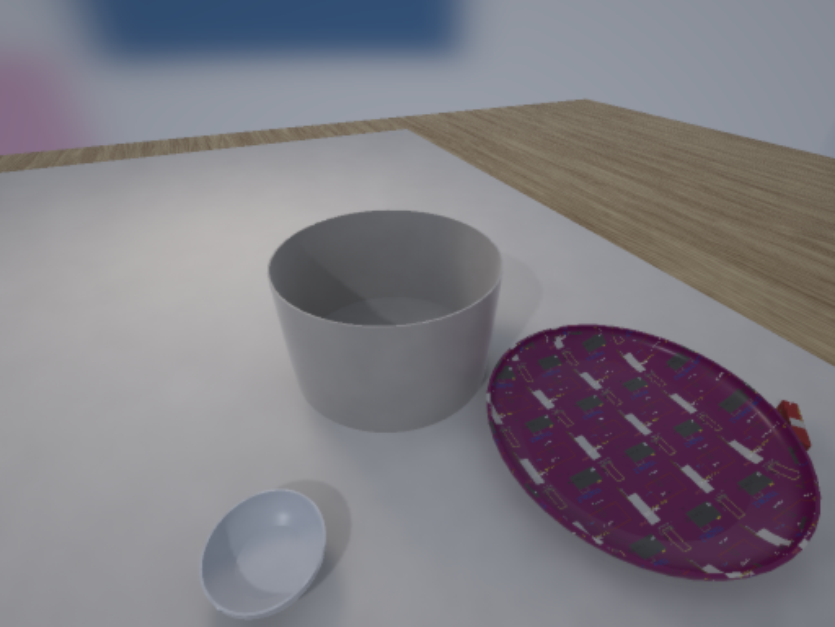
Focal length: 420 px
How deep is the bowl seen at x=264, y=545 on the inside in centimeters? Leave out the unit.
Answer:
2
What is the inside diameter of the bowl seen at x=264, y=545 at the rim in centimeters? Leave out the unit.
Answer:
8
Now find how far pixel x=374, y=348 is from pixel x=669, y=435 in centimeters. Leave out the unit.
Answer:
30
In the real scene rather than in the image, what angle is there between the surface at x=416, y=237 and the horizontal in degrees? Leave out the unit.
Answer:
89
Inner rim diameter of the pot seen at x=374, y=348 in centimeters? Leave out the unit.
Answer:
23
